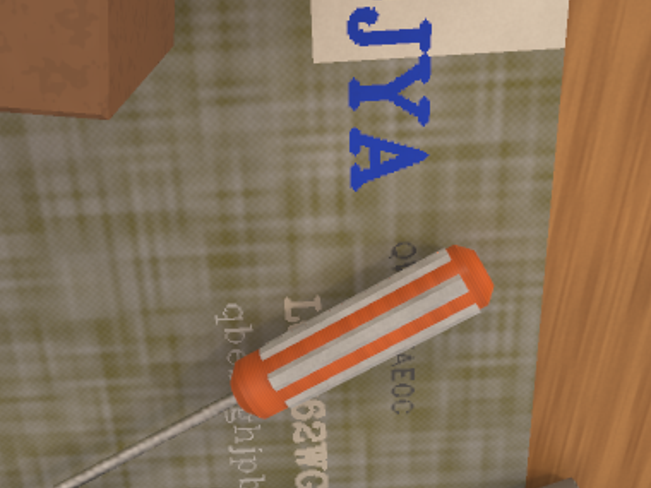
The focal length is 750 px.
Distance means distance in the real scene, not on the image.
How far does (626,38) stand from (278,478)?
0.420 feet

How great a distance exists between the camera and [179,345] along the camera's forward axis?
6.77 inches

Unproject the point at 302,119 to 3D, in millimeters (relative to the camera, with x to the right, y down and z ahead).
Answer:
(-5, -26, 153)

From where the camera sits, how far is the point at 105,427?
0.180 m

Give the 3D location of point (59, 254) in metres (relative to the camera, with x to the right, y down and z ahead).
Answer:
(-0.059, 0.002, 0.161)

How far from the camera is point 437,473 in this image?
19.1cm

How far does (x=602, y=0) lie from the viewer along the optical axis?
149 millimetres

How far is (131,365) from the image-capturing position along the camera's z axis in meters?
0.173

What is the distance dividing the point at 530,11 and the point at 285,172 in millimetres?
57

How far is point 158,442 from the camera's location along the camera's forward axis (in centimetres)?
17.1

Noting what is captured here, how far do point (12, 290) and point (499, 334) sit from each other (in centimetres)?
11.1

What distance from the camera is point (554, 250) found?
169 mm

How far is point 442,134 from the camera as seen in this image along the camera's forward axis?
0.157 meters
